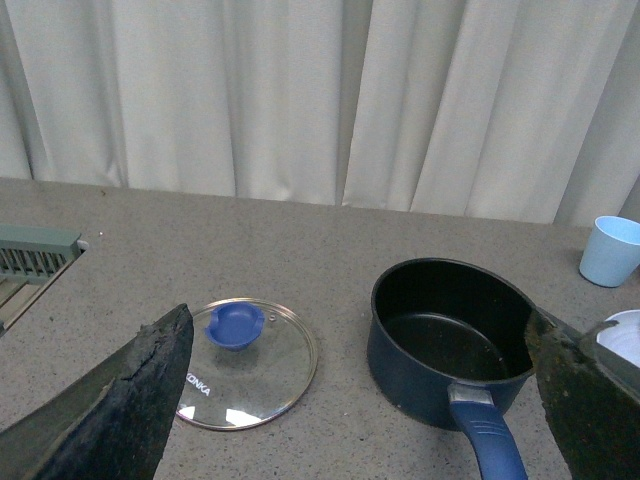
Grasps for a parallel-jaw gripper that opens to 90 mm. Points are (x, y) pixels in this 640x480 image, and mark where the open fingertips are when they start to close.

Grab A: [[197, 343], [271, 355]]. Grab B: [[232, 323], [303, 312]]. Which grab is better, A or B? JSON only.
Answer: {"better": "A", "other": "finger_hits_object"}

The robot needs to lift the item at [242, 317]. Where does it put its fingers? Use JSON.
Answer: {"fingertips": [[197, 349], [275, 339]]}

